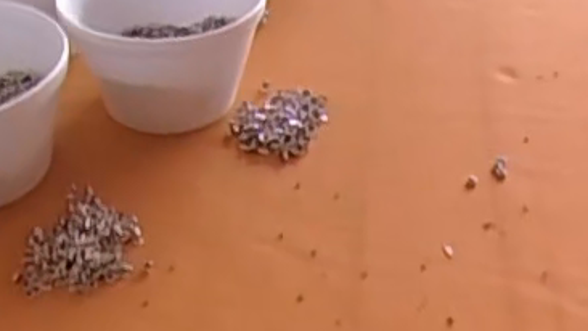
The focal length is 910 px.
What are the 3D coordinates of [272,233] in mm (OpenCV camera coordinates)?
(-12, 38, 509)

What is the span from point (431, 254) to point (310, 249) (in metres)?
0.07

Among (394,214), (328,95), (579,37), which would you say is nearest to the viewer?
(394,214)

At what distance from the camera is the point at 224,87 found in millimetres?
579

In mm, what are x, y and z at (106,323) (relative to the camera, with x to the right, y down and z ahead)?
(-94, 80, 456)

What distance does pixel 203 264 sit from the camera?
48.8 centimetres

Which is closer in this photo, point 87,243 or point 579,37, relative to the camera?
point 87,243

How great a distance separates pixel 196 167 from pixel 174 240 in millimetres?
59

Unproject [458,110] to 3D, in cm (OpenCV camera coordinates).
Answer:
(10.9, -3.7, 61.3)

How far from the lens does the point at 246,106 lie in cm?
59.2

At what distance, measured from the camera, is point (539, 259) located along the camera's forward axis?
1.637ft

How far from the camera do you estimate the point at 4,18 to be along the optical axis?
0.55 meters

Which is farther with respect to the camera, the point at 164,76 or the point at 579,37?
the point at 579,37

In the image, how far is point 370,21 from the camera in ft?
2.27

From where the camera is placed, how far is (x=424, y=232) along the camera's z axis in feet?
1.68

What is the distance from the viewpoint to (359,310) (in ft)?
1.53

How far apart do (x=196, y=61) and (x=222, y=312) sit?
157 millimetres

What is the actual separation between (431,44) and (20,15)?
295mm

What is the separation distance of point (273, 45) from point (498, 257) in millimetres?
232

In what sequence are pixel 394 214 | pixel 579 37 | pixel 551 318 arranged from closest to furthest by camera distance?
pixel 551 318
pixel 394 214
pixel 579 37

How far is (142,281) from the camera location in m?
0.48

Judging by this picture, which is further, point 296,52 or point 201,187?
point 296,52

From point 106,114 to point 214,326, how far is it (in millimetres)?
199
